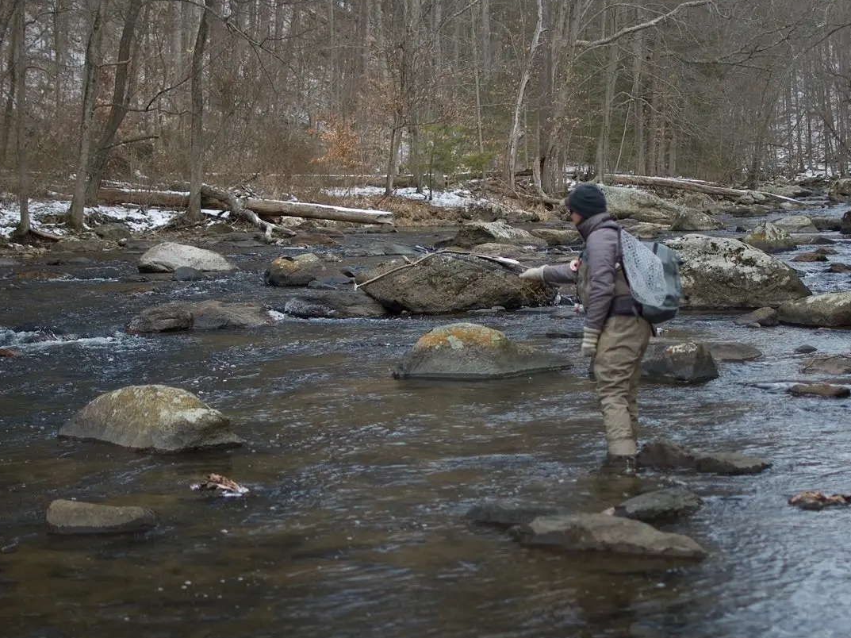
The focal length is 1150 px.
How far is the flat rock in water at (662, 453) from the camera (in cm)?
642.6
